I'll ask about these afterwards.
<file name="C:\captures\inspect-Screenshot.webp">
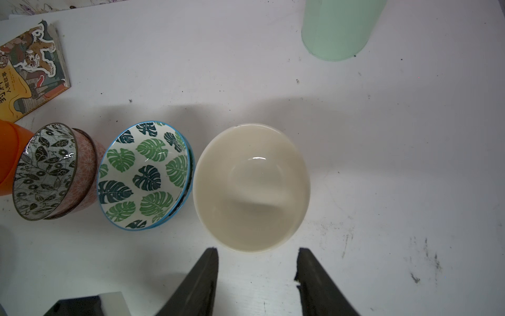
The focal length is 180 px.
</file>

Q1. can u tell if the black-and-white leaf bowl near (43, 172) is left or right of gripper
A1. left

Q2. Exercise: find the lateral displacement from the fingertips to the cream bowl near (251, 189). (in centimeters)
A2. left: 0.5 centimetres

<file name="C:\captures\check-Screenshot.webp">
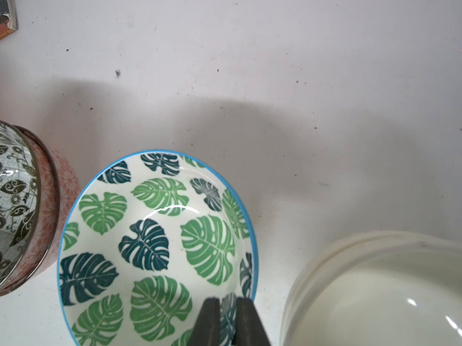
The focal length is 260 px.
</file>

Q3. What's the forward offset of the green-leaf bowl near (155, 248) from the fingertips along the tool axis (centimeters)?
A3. 8.3 centimetres

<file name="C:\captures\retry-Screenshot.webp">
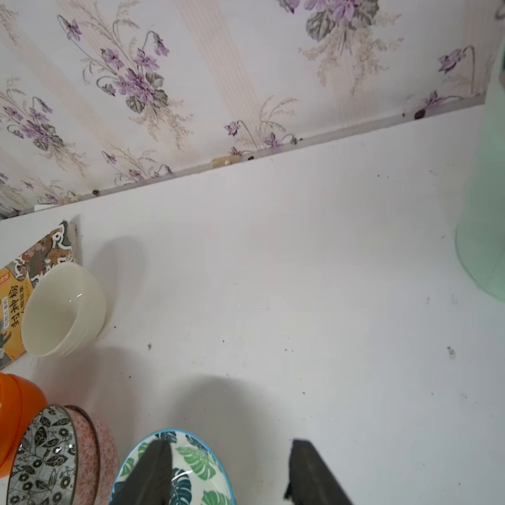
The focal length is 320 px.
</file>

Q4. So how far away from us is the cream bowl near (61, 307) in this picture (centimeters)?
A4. 44.3 centimetres

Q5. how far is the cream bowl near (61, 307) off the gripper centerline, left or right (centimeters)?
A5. left: 22.8 centimetres

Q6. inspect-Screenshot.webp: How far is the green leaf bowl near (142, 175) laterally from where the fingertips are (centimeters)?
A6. left: 16.4 centimetres

